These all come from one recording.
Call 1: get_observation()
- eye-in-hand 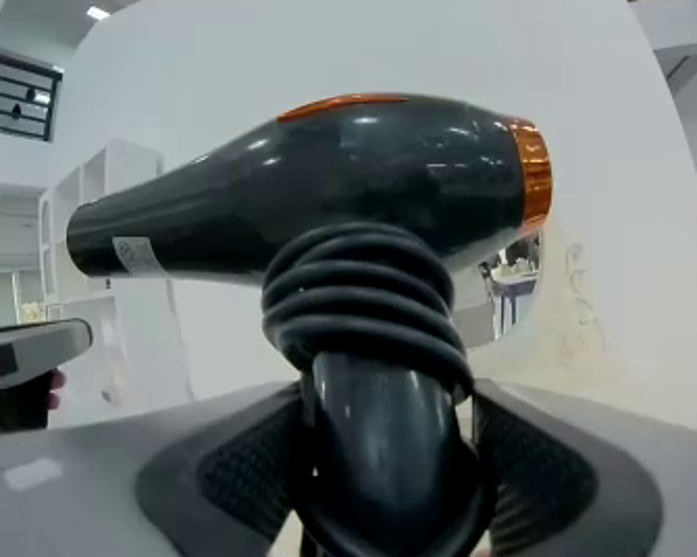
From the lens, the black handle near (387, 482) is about 85mm away.
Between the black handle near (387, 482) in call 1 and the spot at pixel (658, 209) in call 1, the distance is 856mm.
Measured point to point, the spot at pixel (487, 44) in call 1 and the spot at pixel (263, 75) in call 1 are 776mm apart.
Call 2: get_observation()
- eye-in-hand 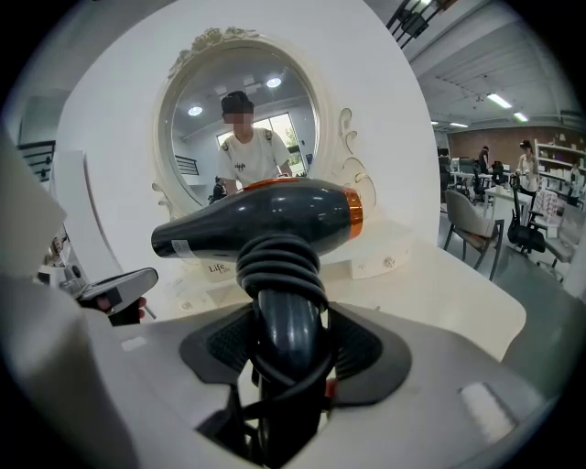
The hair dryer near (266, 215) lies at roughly 109mm from the camera.
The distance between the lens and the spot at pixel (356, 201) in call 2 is 120mm.
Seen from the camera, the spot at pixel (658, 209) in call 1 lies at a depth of 512mm.
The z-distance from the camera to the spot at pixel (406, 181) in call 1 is 101mm.
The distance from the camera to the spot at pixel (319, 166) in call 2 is 325mm.
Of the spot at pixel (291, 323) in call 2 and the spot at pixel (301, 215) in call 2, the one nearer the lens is the spot at pixel (291, 323) in call 2.
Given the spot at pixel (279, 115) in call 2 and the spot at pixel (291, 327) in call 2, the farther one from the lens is the spot at pixel (279, 115) in call 2.
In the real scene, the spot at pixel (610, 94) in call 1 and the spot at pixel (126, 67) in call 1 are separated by 2585mm, point to point.
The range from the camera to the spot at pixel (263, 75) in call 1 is 975mm.
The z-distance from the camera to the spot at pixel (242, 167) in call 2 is 981mm.
